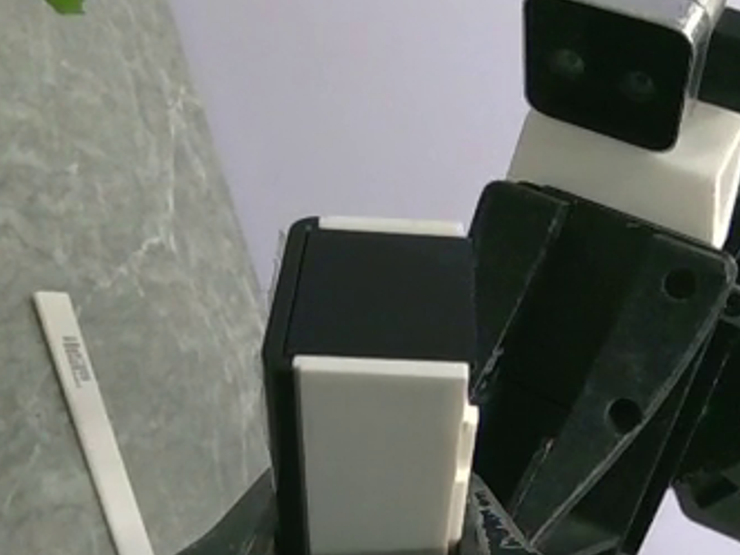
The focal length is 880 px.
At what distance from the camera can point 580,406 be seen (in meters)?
0.19

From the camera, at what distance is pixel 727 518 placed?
0.31 metres

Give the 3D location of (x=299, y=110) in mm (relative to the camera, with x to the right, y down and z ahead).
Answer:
(-67, -159, 874)

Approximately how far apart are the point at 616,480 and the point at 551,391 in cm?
2.7

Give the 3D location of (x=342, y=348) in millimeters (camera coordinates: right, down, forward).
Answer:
(-3, 8, 96)

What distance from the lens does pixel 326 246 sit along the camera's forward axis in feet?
0.36

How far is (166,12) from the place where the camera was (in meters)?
0.85

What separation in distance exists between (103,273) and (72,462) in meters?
0.14

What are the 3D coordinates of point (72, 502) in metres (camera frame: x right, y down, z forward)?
(-0.140, 0.106, 0.408)

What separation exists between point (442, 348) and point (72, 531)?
0.35 meters

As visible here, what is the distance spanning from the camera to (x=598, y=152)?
0.729 feet

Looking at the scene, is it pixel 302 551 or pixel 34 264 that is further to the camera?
pixel 34 264

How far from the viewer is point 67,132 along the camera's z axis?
55.4 centimetres

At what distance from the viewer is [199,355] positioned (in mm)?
624

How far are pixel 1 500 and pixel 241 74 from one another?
0.60 metres

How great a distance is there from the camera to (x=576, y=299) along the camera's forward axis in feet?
0.69

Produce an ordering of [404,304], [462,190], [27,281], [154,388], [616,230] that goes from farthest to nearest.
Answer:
[462,190] > [154,388] > [27,281] > [616,230] > [404,304]

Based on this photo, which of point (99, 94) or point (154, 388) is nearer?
point (154, 388)

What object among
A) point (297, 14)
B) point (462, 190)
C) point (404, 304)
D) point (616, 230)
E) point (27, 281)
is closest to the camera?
point (404, 304)

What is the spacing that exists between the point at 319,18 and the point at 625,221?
2.351 ft

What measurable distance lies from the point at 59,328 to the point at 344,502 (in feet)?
1.24

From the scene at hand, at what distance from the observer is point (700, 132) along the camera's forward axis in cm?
21.1
